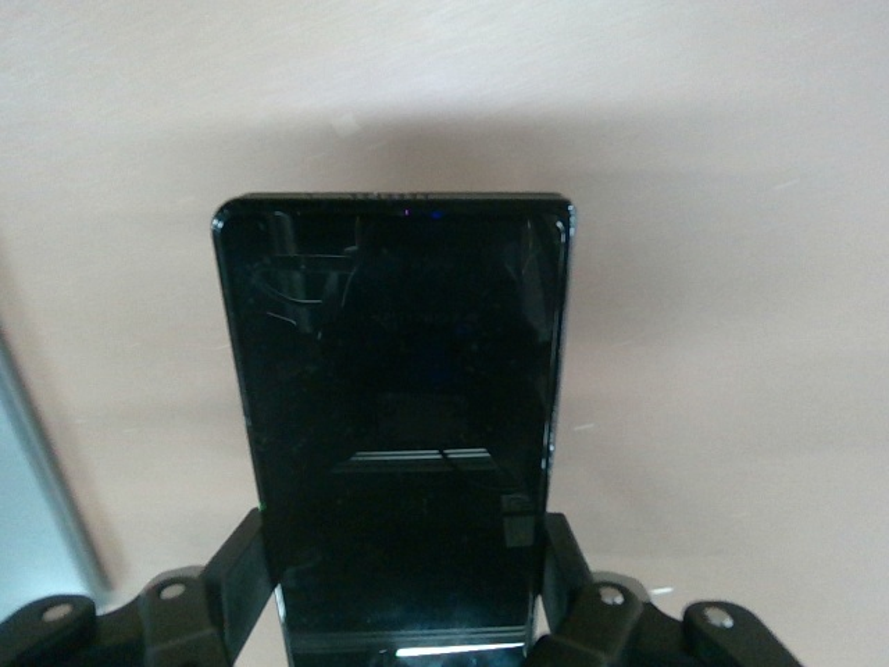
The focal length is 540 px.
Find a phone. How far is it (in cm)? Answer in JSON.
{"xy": [396, 320], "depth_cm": 11.2}
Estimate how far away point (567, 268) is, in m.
0.11
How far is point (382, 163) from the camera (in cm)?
17.0
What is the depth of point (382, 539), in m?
0.14
